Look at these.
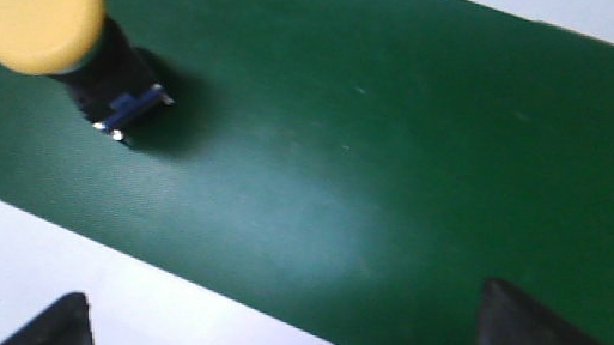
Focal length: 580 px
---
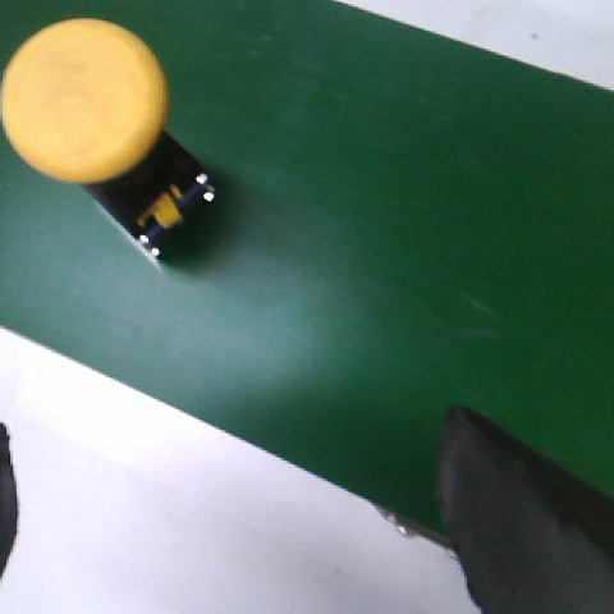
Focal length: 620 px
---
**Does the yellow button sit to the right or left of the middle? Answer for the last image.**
left

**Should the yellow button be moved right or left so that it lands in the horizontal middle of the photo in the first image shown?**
right

